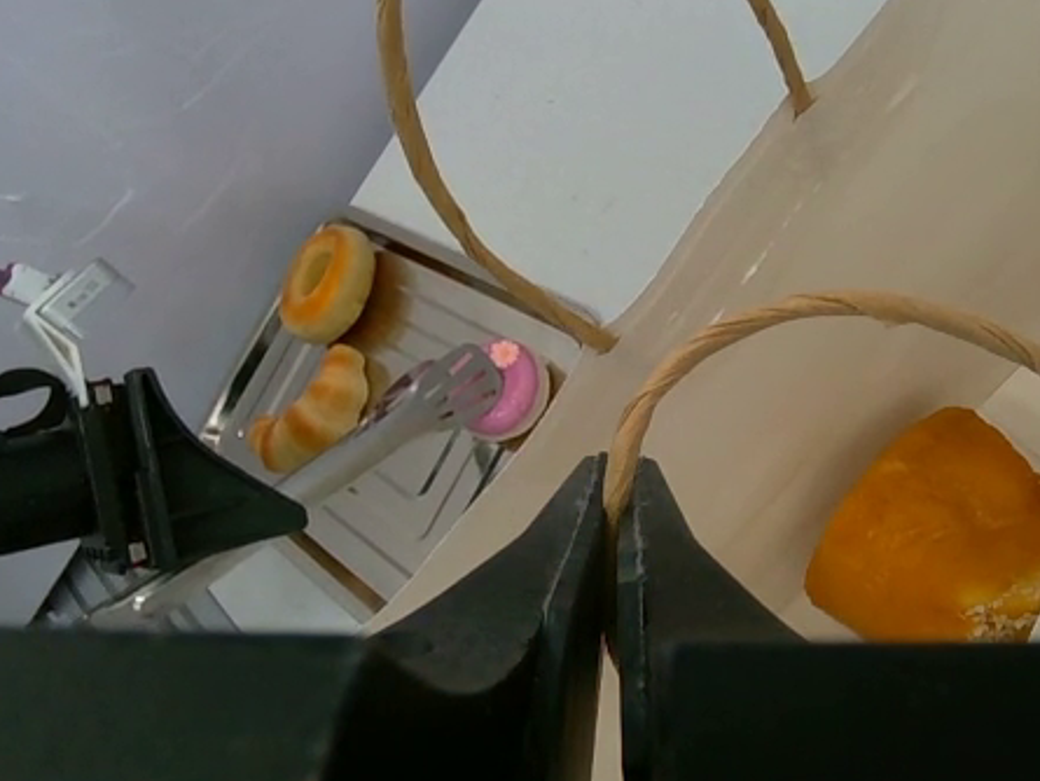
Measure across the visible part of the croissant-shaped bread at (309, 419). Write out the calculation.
Physical size ~ 10.8 cm
Endpoints: (264, 465), (366, 362)
Size in the image = sqrt((366 - 264)**2 + (465 - 362)**2) = 145 px
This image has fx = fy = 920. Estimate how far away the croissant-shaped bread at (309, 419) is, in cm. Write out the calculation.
Distance from the camera = focal length * physical size / size in the image = 920 * 10.8 / 145 = 68.5 cm
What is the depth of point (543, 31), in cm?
75.2
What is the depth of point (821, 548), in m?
0.390
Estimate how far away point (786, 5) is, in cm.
63.7
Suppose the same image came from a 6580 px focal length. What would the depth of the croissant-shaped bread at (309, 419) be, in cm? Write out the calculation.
Distance from the camera = focal length * physical size / size in the image = 6580 * 10.8 / 145 = 490.1 cm
